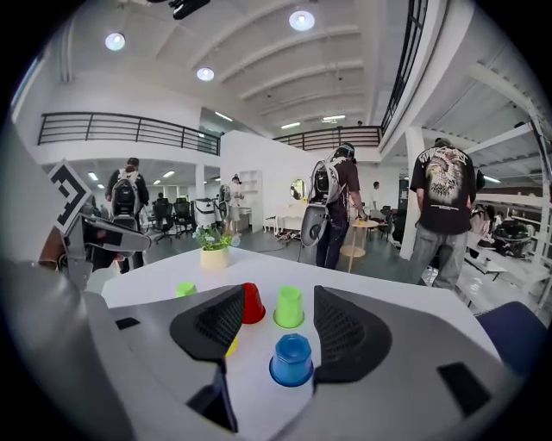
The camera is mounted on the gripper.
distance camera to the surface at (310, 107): 458 centimetres.
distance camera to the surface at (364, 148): 371 centimetres.
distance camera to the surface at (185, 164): 350 centimetres.
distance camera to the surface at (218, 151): 443 centimetres.
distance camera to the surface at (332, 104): 416 centimetres.
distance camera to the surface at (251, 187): 391 centimetres.
